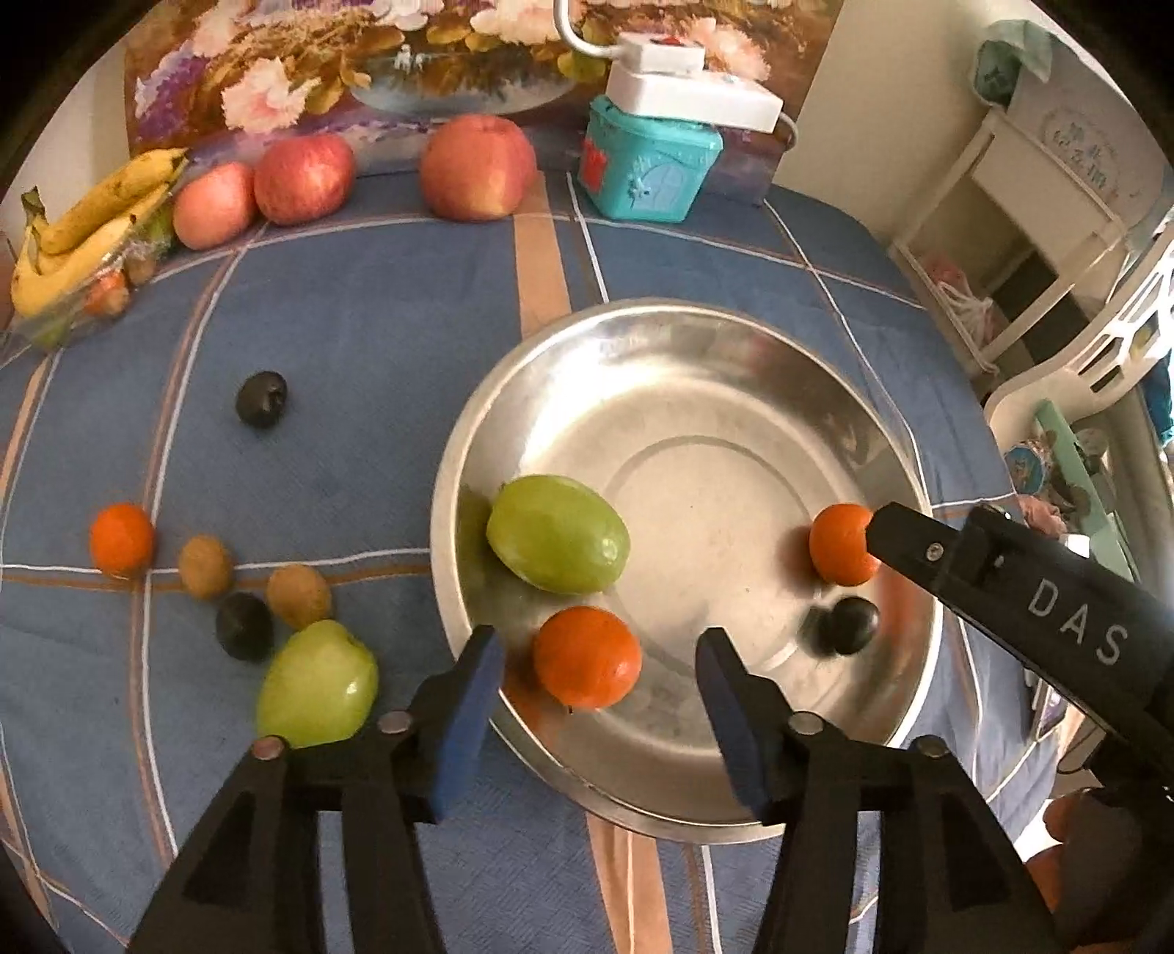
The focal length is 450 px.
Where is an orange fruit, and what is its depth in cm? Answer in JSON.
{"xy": [588, 657], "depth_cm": 13.6}
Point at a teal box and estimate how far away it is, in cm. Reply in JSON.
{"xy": [642, 166], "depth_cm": 22.6}
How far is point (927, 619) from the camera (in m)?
0.168
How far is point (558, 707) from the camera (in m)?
0.143
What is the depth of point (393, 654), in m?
0.146
